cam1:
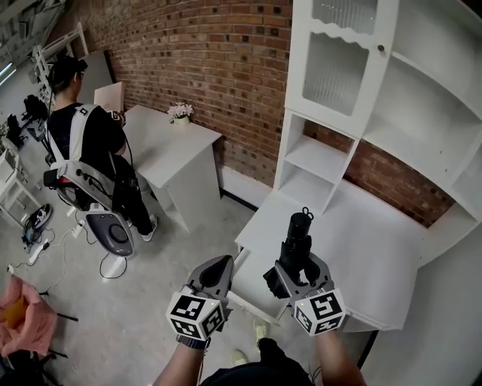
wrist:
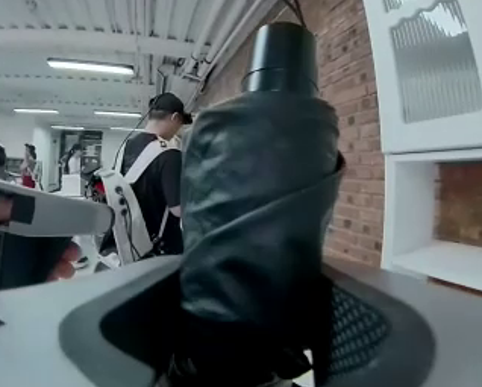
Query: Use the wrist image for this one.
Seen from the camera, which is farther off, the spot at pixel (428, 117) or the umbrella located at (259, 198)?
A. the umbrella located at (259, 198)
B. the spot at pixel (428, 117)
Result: B
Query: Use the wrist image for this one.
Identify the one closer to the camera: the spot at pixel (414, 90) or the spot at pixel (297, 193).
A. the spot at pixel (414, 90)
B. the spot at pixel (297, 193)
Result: B
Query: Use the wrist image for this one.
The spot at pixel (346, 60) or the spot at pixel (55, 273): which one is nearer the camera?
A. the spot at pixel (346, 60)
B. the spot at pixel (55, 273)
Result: B
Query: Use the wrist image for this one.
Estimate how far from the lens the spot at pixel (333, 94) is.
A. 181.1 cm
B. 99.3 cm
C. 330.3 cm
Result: B
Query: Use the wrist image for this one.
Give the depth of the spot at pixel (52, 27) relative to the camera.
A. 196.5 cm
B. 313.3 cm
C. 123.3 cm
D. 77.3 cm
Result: A
